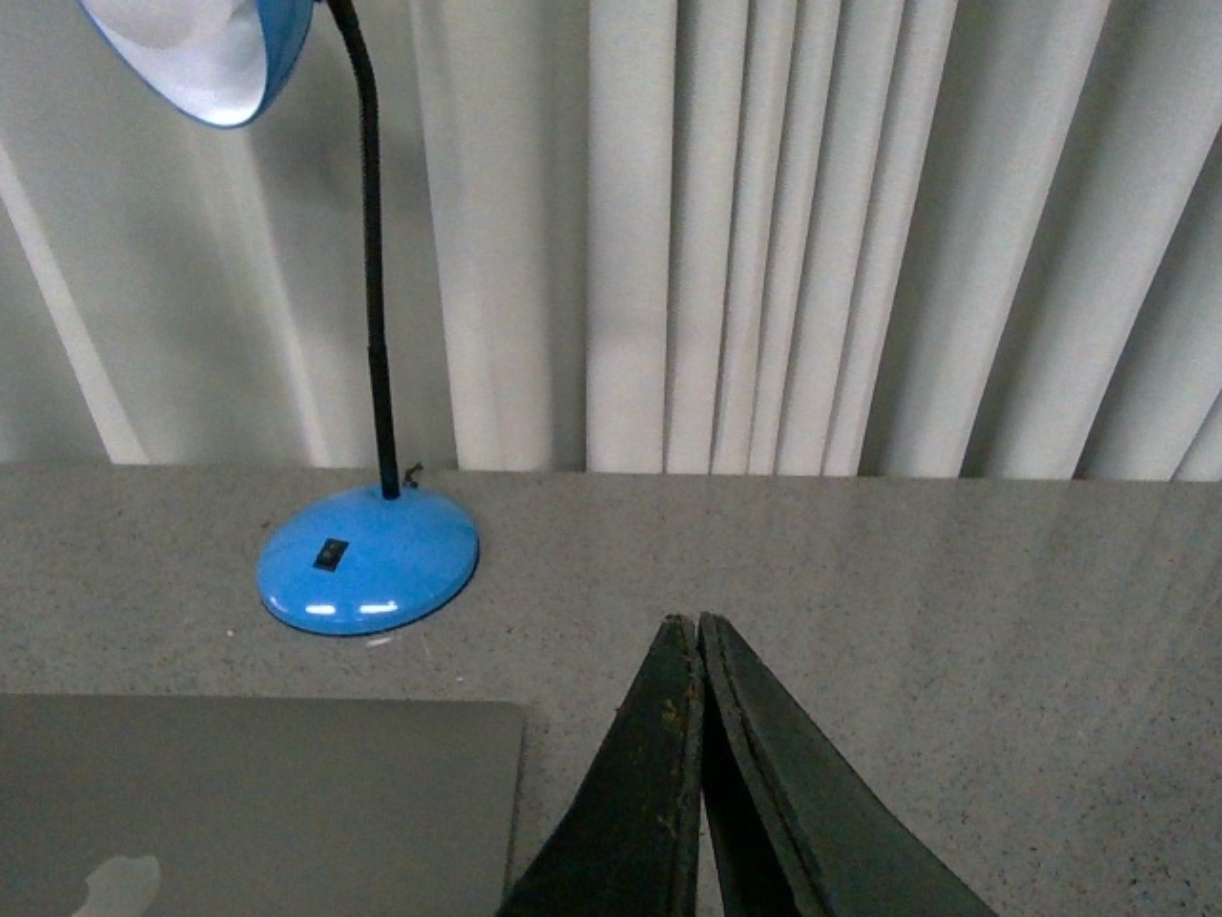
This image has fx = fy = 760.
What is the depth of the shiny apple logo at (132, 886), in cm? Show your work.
Actual span ~ 2.8 cm
Opposite edges: (88, 886), (157, 886)
Span in pixels = 157 - 88 = 69 px
Distance = focal length * actual span / span in pixels = 760 * 2.8 / 69 = 30.8 cm
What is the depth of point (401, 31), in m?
0.45
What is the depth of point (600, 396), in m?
0.56
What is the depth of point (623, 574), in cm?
49.1
